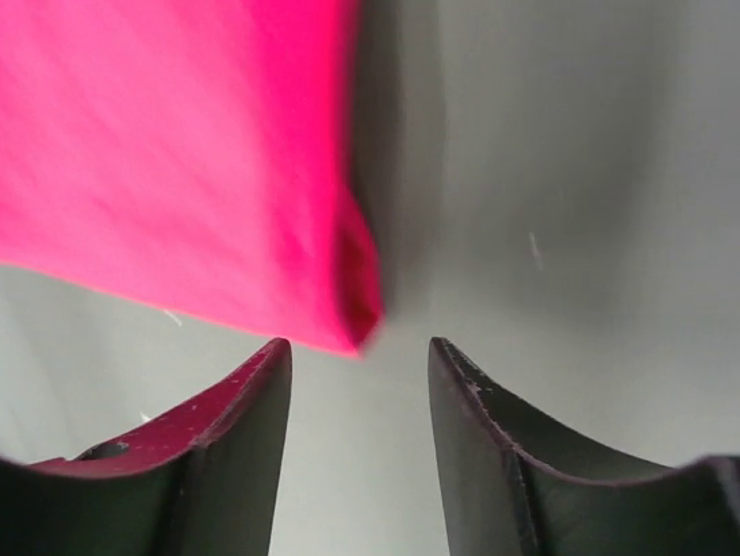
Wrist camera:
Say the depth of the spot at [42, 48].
roughly 18.0 cm
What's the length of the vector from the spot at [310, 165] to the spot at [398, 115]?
roughly 2.9 cm
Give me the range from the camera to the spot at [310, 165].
roughly 14.6 cm
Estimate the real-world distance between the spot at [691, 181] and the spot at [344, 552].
roughly 22.7 cm
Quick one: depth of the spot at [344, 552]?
roughly 26.0 cm
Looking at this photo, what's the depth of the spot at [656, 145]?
roughly 12.3 cm
